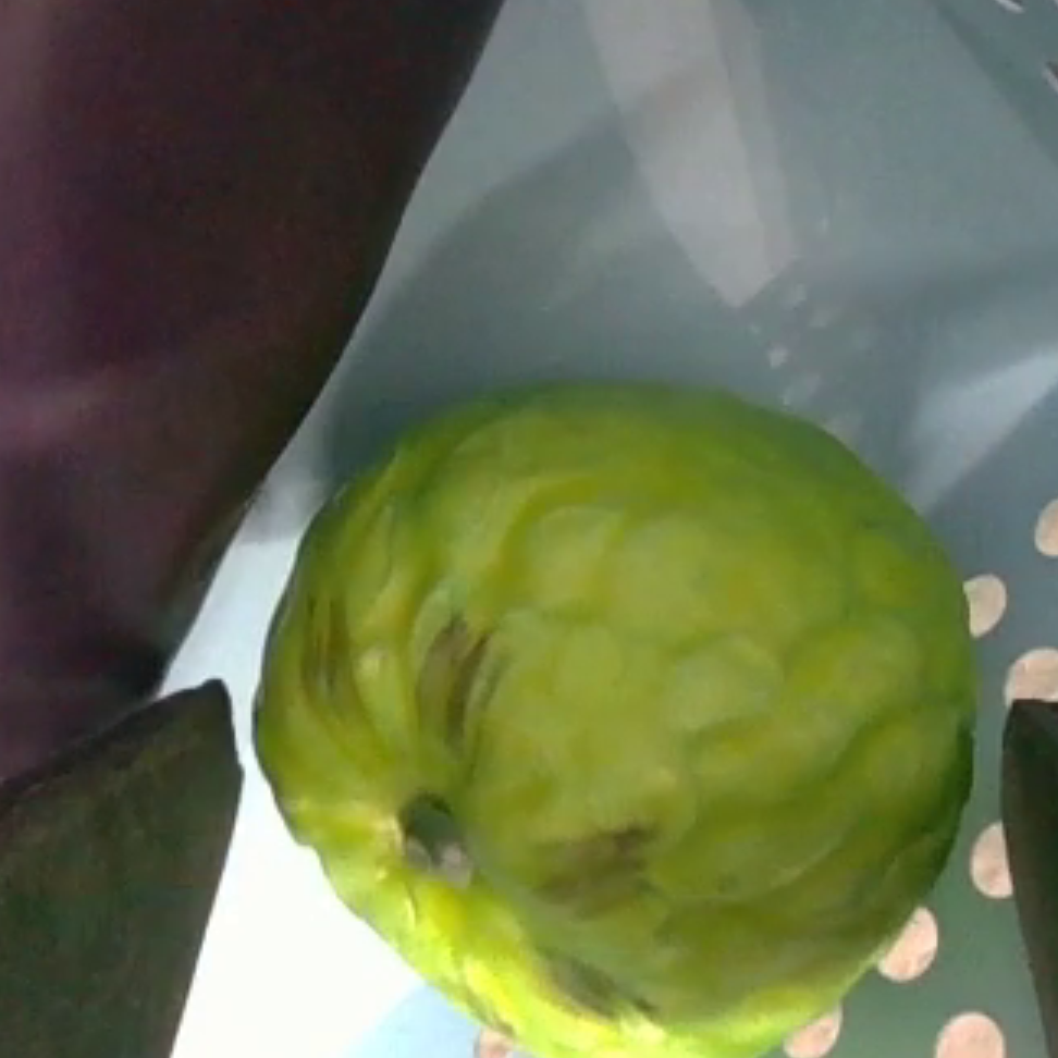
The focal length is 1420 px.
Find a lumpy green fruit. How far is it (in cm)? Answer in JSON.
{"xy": [622, 720], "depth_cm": 11.4}
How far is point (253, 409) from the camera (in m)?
0.119
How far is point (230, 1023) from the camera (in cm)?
20.4
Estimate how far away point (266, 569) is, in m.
0.170
